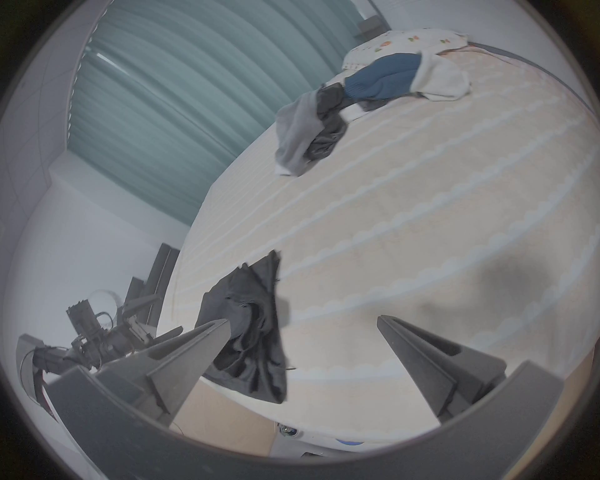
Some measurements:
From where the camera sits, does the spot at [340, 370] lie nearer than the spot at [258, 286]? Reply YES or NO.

YES

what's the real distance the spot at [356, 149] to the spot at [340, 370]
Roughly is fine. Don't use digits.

Thirty-six centimetres

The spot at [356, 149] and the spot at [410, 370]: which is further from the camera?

The spot at [356, 149]

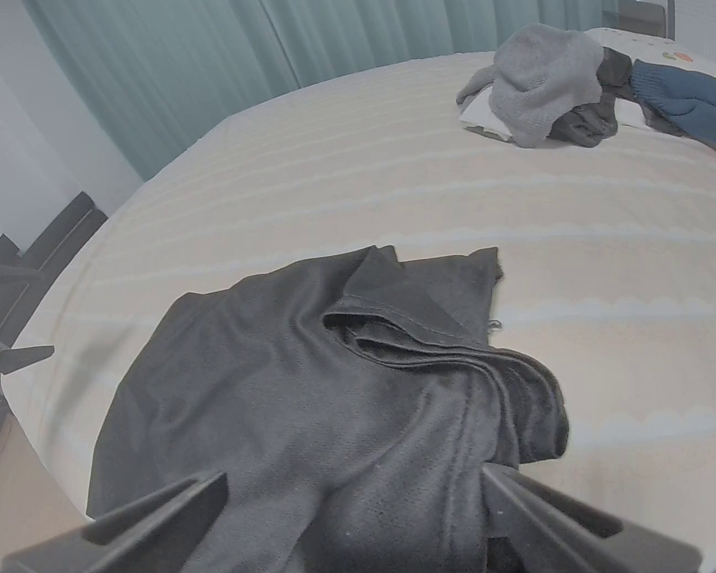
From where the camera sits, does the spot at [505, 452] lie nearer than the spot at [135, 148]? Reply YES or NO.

YES

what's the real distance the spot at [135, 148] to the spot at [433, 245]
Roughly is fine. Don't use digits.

Two hundred sixty-one centimetres

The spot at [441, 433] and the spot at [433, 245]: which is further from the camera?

The spot at [433, 245]

